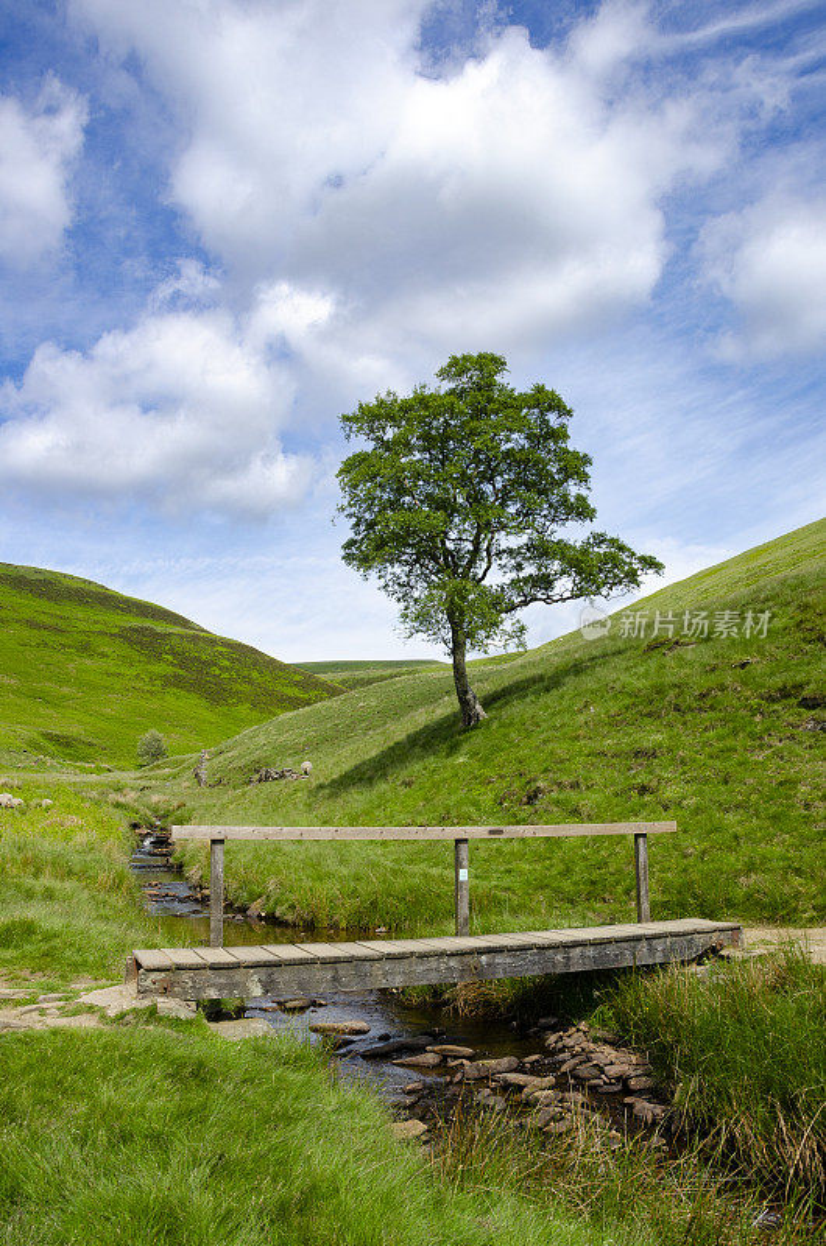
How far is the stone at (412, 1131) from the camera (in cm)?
736.3
